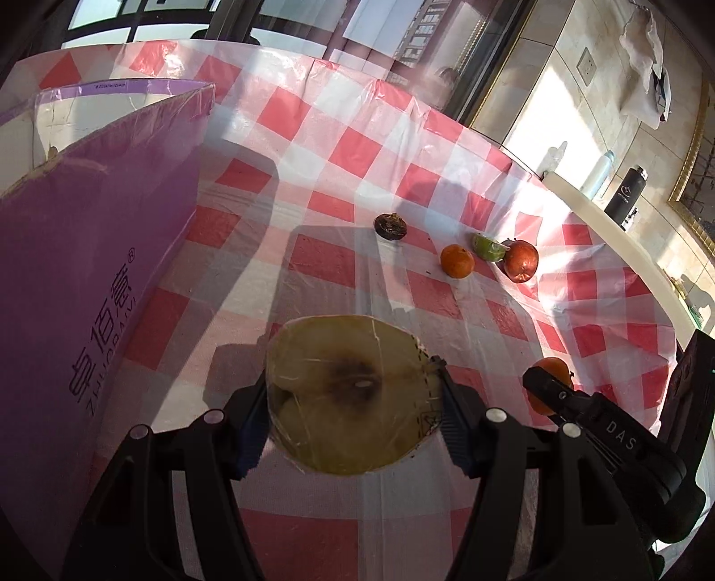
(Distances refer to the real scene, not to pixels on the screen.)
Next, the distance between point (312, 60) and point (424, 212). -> 27.8 cm
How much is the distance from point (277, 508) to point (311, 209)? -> 28.2 cm
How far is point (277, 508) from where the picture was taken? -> 9.4 cm
